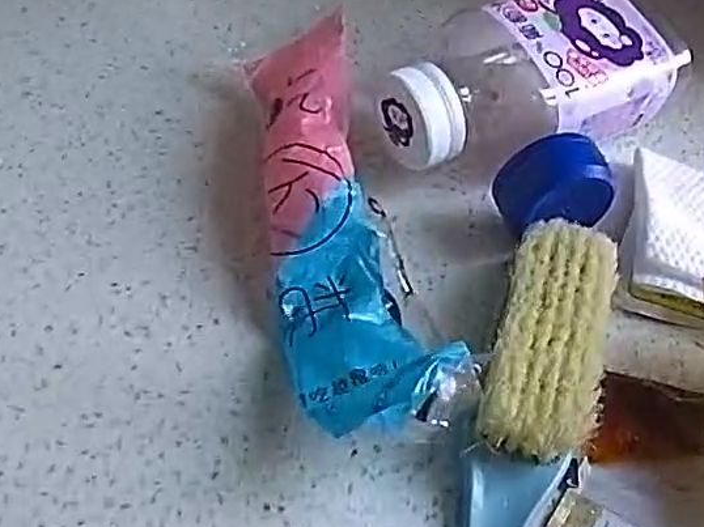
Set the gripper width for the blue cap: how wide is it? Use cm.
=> 3
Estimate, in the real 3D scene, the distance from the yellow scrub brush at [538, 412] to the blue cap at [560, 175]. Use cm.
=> 8
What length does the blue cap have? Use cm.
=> 4
